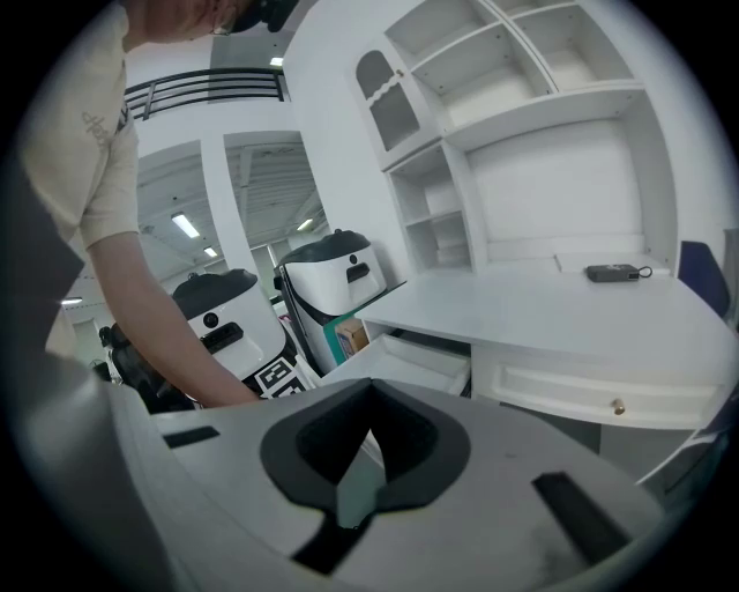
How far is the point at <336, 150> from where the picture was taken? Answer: 1137 mm
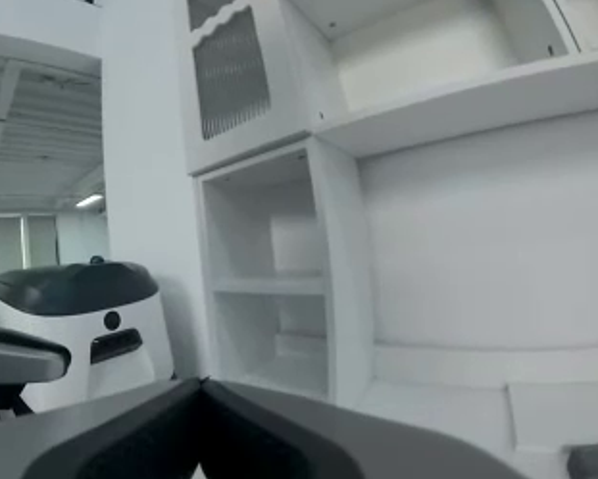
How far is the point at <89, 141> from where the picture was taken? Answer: 2730 mm
